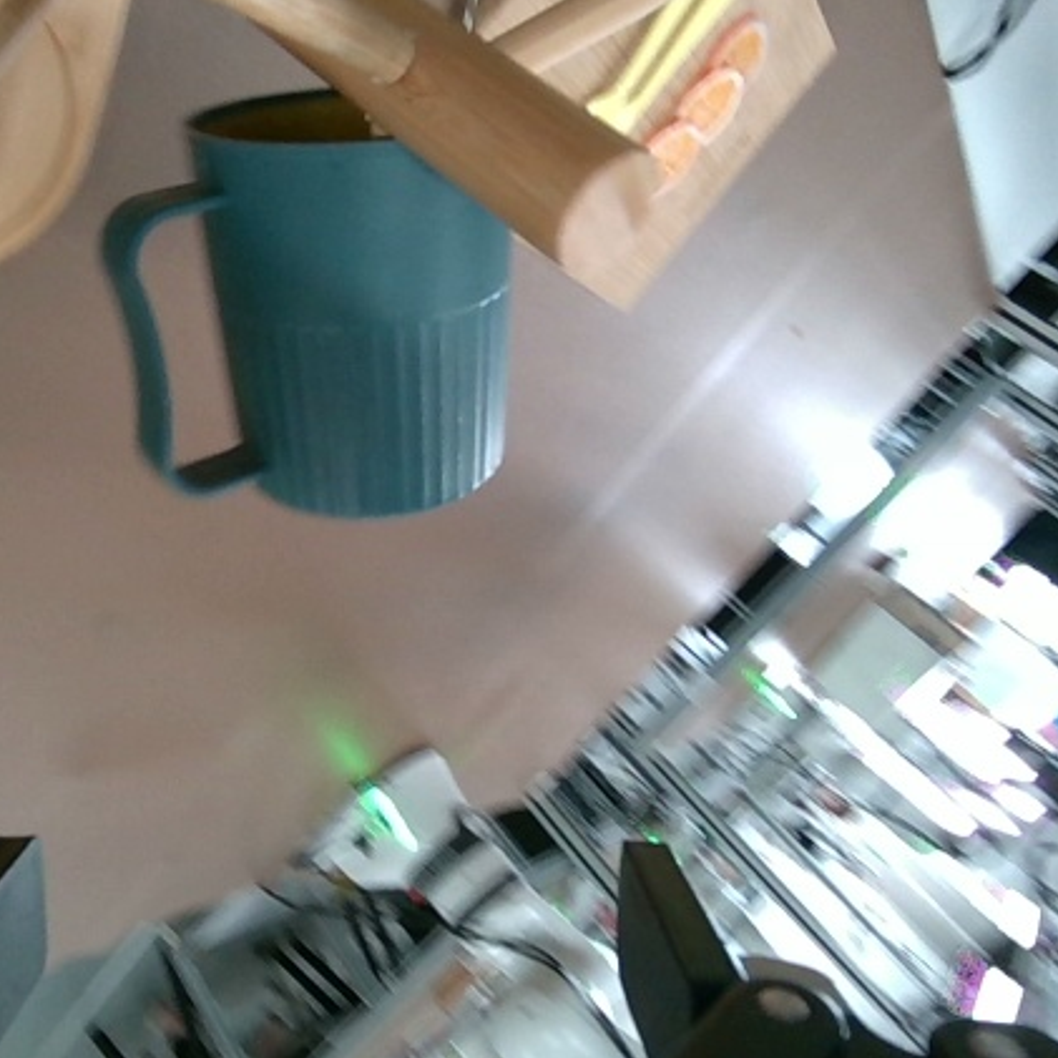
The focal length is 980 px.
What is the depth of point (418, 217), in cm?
21.1
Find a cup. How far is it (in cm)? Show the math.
Location: (355, 343)
Opposite edges: (307, 91), (307, 511)
Size in the image = 511 − 91 = 420 px
Actual size ≈ 10.3 cm
Distance = focal length × actual size ÷ size in the image = 980 × 10.3 ÷ 420 = 24.0 cm
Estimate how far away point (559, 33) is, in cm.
18.9
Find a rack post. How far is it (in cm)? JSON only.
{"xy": [398, 86], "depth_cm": 18.5}
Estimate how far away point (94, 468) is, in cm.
56.2
